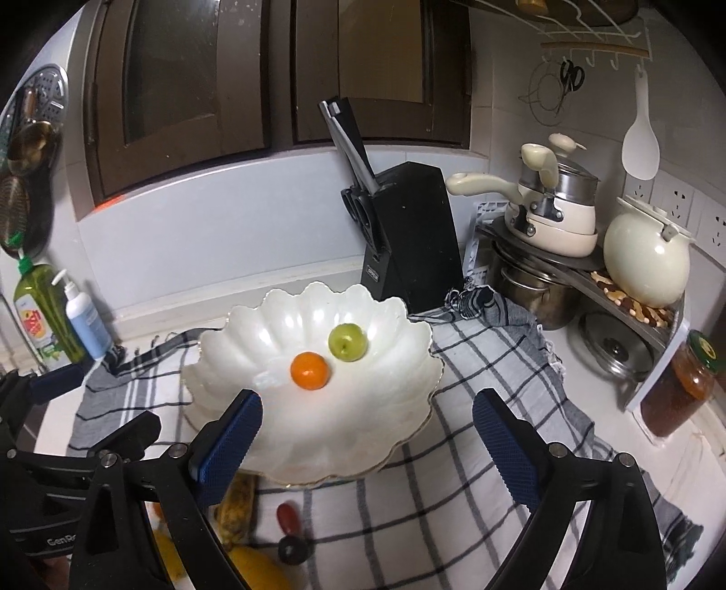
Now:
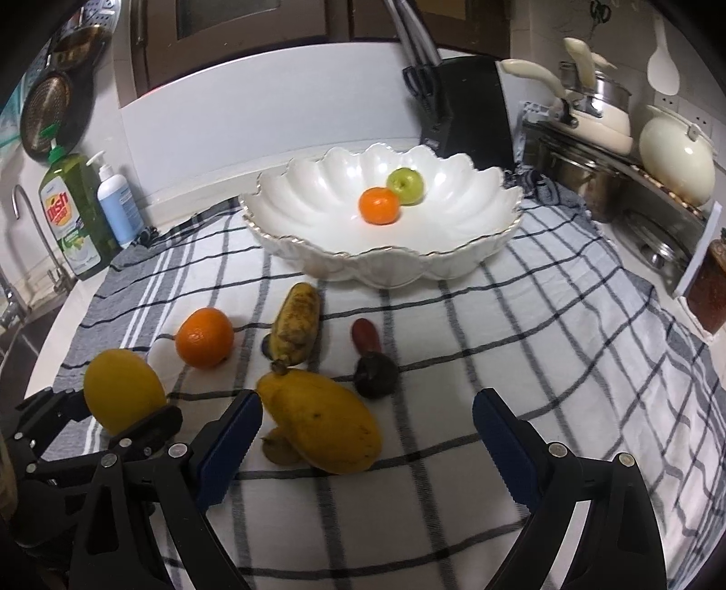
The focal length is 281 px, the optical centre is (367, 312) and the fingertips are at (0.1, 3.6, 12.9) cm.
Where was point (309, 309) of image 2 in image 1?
[243, 498]
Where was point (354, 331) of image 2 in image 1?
[279, 514]
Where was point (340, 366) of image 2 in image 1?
[270, 534]
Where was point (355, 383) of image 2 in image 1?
[279, 553]
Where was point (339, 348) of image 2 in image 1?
[270, 521]
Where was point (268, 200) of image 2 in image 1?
[208, 363]
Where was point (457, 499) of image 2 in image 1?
out of view
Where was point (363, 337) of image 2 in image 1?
[285, 521]
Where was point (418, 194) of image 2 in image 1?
[360, 352]
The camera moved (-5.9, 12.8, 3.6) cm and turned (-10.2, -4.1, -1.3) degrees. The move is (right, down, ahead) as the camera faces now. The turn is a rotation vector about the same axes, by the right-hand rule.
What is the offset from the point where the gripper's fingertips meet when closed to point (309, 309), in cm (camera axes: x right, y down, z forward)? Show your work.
Same point in image 1: (243, 498)
Lens distortion: too large to triangulate
Depth by eye ≈ 19.1 cm
Right of the camera = (x − centre x) × depth ÷ focal length = (309 − 367) × 19.1 ÷ 281 = -3.9 cm
Down from the camera = (y − centre y) × depth ÷ focal length = (309 − 312) × 19.1 ÷ 281 = -0.2 cm
Offset = (right, down, depth) − fingertips = (-3.9, -0.2, 19.1) − (0.1, 3.6, 12.9) = (-4.0, -3.8, 6.2) cm
Between the fingers? no
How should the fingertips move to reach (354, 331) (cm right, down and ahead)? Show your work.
Same point in image 1: (279, 514)
Lens distortion: too large to triangulate
Depth by eye ≈ 19.2 cm
Right of the camera = (x − centre x) × depth ÷ focal length = (354 − 367) × 19.2 ÷ 281 = -0.9 cm
Down from the camera = (y − centre y) × depth ÷ focal length = (331 − 312) × 19.2 ÷ 281 = 1.3 cm
Offset = (right, down, depth) − fingertips = (-0.9, 1.3, 19.2) − (0.1, 3.6, 12.9) = (-1.0, -2.3, 6.3) cm
Between the fingers? no
